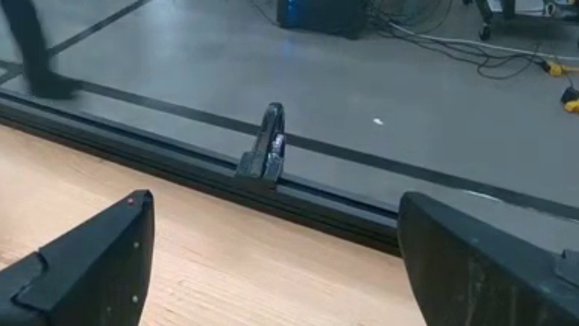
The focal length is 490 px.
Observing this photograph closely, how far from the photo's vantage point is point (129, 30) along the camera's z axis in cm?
242.4

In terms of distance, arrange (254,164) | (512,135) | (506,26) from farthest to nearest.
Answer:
(506,26), (512,135), (254,164)

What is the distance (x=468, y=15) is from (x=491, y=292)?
306.9 cm

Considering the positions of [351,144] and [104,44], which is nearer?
[351,144]

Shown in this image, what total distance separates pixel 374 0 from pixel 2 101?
2743mm

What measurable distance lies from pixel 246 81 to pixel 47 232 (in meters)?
1.88

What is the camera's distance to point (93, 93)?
6.241 ft

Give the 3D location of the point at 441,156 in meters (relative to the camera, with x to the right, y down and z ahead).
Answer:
(0.531, -0.024, 1.810)

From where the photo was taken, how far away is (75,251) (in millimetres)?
75

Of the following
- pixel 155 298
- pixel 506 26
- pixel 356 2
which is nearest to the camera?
pixel 155 298

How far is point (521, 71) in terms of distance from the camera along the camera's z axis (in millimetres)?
2455

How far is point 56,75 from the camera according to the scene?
199.4 cm

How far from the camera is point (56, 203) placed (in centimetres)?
28.7

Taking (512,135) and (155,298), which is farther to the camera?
(512,135)

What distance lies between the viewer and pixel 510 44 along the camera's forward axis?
8.652 ft

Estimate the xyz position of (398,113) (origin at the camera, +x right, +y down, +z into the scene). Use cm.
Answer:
(42.8, -20.2, 202.1)

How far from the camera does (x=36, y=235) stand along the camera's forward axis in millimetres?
266

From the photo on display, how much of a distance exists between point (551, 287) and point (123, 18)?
2772mm

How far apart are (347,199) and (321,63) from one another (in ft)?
6.83

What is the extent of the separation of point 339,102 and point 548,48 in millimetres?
1295

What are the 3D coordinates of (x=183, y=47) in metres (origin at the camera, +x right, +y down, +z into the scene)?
(-0.521, -0.567, 2.320)

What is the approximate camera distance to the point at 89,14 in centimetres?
254.0
